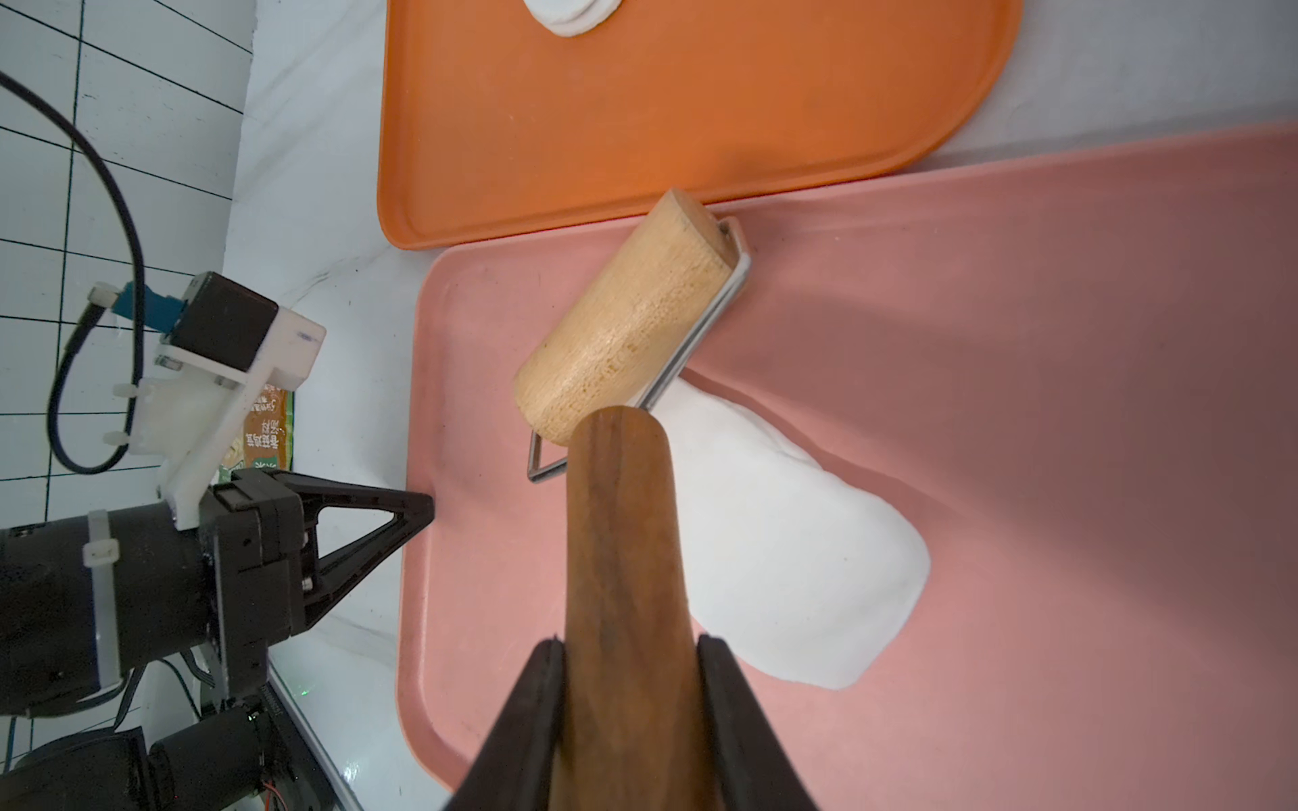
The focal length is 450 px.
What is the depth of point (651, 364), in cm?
15.8
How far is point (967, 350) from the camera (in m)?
0.14
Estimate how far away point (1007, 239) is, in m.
0.13
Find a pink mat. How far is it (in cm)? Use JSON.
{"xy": [1054, 351], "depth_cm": 12.8}
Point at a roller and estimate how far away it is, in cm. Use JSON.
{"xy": [626, 331], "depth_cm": 15.4}
